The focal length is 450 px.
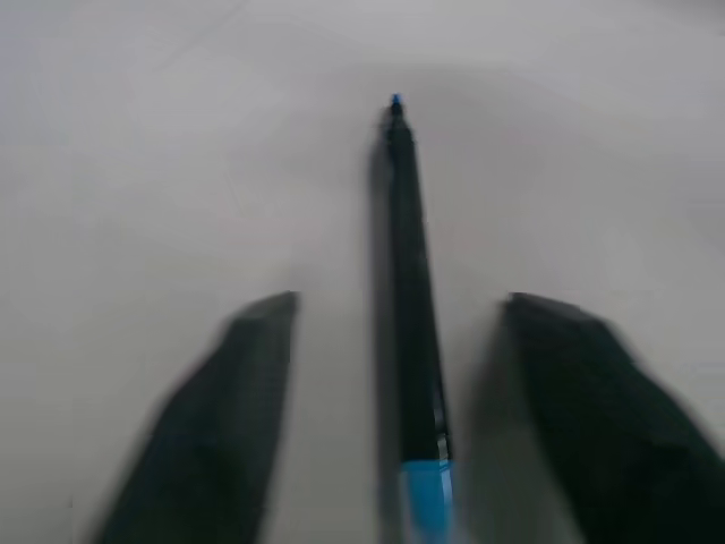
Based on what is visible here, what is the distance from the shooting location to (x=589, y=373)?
0.069 metres

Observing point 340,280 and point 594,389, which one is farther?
point 340,280

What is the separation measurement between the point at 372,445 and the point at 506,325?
0.037 meters

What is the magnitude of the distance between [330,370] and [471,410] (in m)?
0.030

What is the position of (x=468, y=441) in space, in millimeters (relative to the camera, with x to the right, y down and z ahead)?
(21, 33, 87)

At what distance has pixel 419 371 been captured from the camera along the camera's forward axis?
0.292ft

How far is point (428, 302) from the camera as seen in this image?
9.4 cm

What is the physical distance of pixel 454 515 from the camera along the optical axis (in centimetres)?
8.1

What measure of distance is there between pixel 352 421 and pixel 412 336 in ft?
0.069

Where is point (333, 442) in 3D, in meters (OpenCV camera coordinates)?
(-0.006, 0.034, 0.089)

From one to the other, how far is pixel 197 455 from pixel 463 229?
0.077 meters

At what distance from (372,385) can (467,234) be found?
0.044m

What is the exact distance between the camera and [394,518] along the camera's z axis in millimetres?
81

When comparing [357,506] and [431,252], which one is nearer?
[357,506]

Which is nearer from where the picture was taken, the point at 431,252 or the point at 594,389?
the point at 594,389

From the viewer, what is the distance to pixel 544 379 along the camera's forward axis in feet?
0.275

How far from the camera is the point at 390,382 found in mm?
94

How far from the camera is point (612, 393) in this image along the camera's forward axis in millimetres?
65

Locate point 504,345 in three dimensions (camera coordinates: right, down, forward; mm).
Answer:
(30, 15, 95)

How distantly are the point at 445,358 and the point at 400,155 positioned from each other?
0.053m

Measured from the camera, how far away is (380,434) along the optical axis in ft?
0.292
